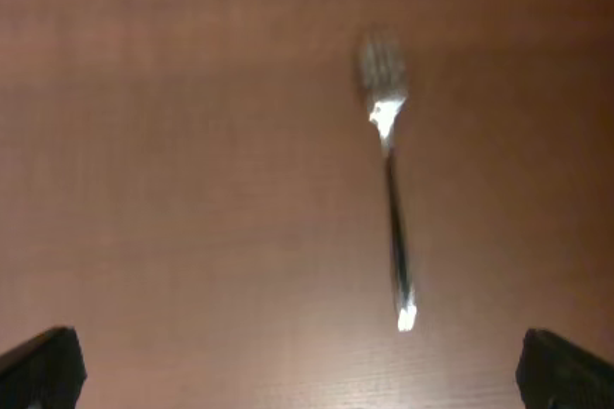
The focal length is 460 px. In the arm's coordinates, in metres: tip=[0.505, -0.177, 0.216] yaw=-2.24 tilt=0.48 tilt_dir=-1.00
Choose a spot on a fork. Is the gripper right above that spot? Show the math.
Fork: pixel (381, 64)
Where the gripper would land: (242, 242)
Gap right in the picture: about 0.098 m
Gap up in the picture: about 0.127 m
Picture right, in the arm's axes = (cos(yaw), sin(yaw)) = (cos(-2.24), sin(-2.24)) = (-0.620, -0.784)
Picture up, in the arm's axes = (-sin(yaw), cos(yaw)) = (0.784, -0.620)
Move = gap right * picture right + gap up * picture up = 0.098 * (-0.620, -0.784) + 0.127 * (0.784, -0.620) = (0.039, -0.156) m
Goal = tip + move = (0.505, -0.177) + (0.039, -0.156) = (0.544, -0.333) m
Distance to move = sqrt(0.039^2 + (-0.156)^2) = 0.161 m
Lined up (within 0.02 m)? 0.161 >= 0.02, so no
